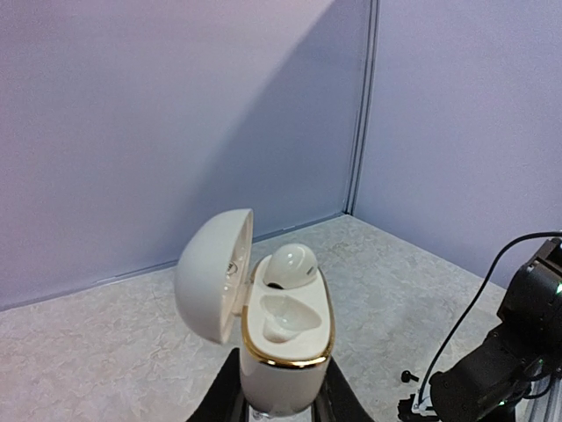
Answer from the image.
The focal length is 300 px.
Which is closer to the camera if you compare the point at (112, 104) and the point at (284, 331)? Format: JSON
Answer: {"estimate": "point at (284, 331)"}
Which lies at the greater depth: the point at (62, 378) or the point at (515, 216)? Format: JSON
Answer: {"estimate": "point at (515, 216)"}
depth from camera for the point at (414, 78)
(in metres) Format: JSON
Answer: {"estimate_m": 0.777}
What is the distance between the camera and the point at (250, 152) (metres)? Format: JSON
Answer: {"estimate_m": 0.709}
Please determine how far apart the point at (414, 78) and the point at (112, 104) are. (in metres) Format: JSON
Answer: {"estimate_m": 0.797}
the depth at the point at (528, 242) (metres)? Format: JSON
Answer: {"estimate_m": 0.595}
